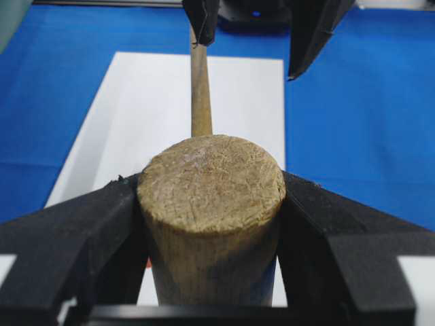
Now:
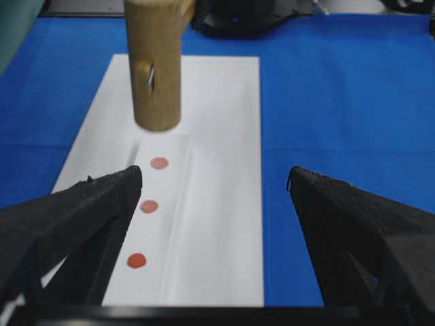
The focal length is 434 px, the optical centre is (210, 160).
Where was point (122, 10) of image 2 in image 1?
out of view
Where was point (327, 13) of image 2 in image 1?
[362, 7]
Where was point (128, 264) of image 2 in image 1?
out of view
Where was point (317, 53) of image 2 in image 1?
[352, 56]
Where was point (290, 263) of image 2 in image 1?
out of view
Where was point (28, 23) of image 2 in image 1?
[20, 12]
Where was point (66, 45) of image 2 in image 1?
[63, 39]
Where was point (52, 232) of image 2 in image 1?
on the gripper
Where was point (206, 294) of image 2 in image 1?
out of view
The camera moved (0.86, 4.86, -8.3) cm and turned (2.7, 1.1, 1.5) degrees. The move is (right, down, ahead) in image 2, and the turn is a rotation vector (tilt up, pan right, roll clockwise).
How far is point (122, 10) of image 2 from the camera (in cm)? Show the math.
In image 1: out of view, so can't triangulate
Estimated depth ≈ 78.3 cm
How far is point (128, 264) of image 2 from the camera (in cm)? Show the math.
In image 1: out of view, so can't triangulate
Estimated depth ≈ 37.2 cm
